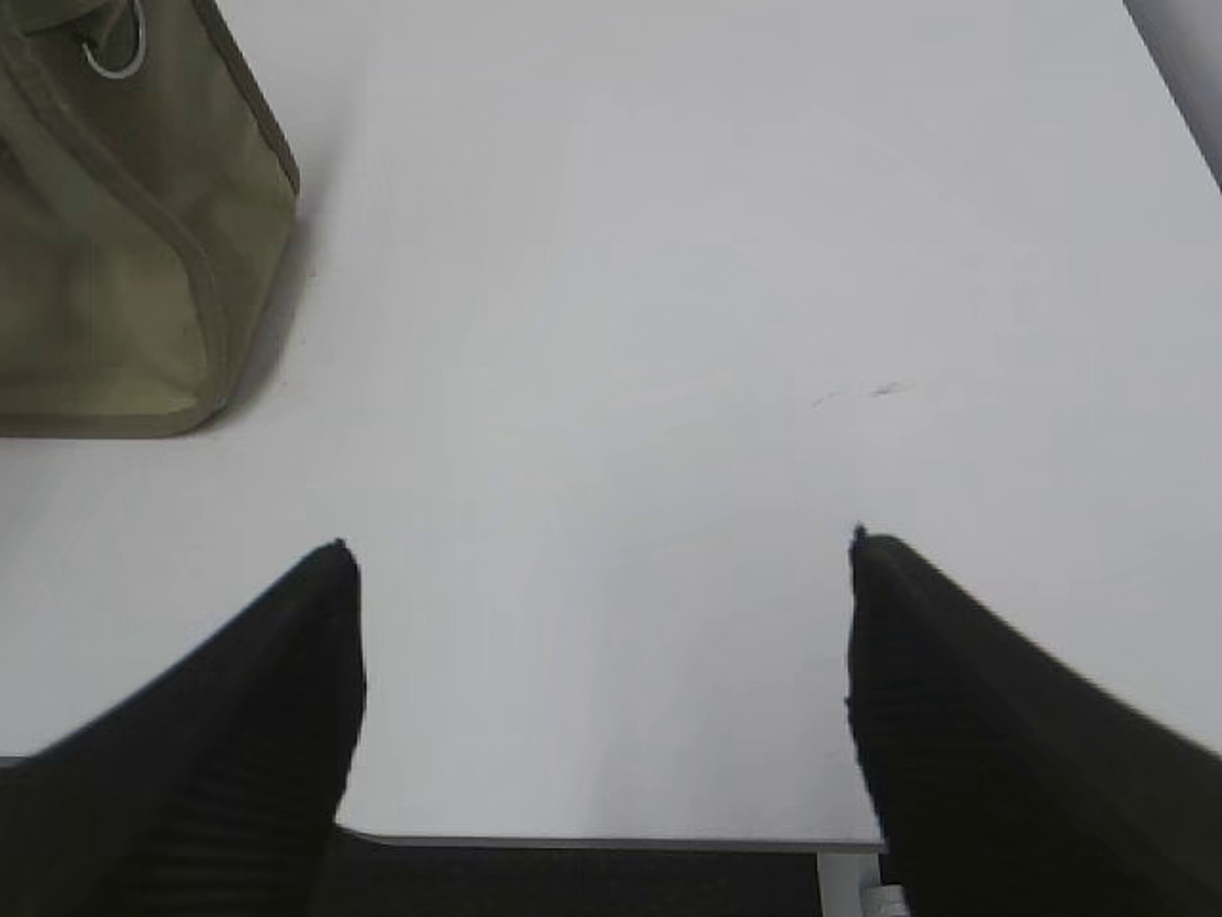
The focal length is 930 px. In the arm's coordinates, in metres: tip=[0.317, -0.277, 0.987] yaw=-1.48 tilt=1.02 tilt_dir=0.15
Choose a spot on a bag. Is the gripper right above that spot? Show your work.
Bag: pixel (149, 170)
Spot straight below the gripper: (654, 873)
Offset right in the image ≈ -0.176 m
Offset up in the image ≈ 0.230 m
Image right, in the arm's axes = (cos(yaw), sin(yaw)) = (cos(-1.48), sin(-1.48)) = (0.091, -0.996)
Image up, in the arm's axes = (-sin(yaw), cos(yaw)) = (0.996, 0.091)
Move = offset right · image right + offset up · image up = -0.176 · (0.091, -0.996) + 0.230 · (0.996, 0.091) = (0.213, 0.196) m
Goal = tip + move = (0.317, -0.277) + (0.213, 0.196) = (0.530, -0.081) m
Distance to move = √(0.213² + 0.196²) = 0.289 m
Lined up (within 0.02 m)? 0.289 ≥ 0.02, so no
